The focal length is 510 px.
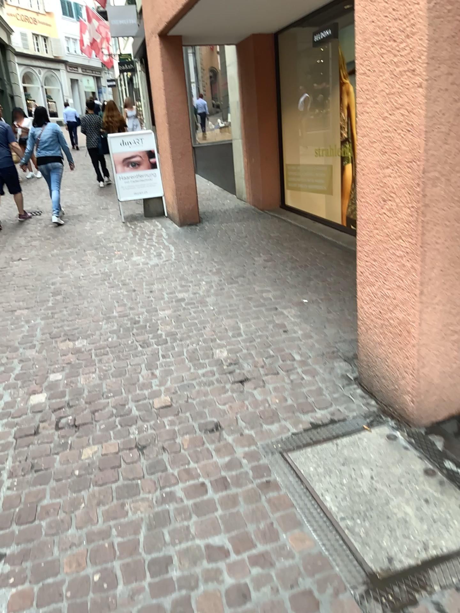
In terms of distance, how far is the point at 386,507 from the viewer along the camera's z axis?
6.56 feet

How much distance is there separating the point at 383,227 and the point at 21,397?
86.8 inches

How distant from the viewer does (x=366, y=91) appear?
2.31 m

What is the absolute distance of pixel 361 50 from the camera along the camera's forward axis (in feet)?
7.62

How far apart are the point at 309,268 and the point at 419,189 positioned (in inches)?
95.3

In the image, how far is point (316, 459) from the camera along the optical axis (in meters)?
2.29

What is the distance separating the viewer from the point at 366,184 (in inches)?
94.3

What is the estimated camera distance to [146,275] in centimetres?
474

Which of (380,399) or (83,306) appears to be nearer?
(380,399)

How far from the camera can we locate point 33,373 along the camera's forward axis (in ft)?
10.5

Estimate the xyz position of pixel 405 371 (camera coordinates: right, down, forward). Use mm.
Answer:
(858, 348, 2484)

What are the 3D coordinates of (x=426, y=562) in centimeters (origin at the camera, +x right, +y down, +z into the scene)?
(68, 90, 175)

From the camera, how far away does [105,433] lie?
2.58 meters

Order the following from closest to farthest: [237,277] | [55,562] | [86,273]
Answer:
[55,562], [237,277], [86,273]

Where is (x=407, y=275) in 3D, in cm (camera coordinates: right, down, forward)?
(82, -11, 234)

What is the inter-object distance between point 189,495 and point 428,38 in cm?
209

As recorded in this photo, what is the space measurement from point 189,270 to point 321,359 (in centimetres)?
201

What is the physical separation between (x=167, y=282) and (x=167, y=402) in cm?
187

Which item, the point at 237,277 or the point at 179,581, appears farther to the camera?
the point at 237,277

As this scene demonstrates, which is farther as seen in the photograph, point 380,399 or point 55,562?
point 380,399

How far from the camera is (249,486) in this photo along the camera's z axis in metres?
2.16

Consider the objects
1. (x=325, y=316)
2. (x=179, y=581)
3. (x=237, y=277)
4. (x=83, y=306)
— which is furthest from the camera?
(x=237, y=277)

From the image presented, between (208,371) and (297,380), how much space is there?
541 millimetres
